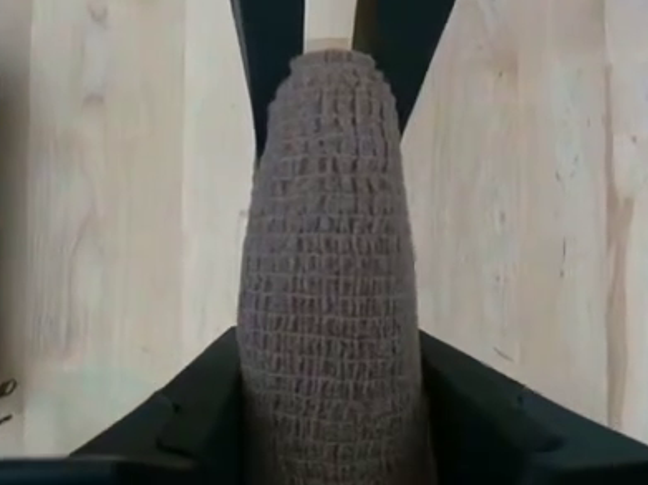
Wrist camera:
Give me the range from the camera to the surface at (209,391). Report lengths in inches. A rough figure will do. 3 inches.
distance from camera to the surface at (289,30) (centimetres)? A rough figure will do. 9 centimetres.
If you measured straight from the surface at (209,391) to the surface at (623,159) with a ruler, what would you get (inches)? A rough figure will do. 12 inches.
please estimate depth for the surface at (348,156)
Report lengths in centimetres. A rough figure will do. 8 centimetres.
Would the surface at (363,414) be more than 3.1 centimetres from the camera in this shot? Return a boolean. True
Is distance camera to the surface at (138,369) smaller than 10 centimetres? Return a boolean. False
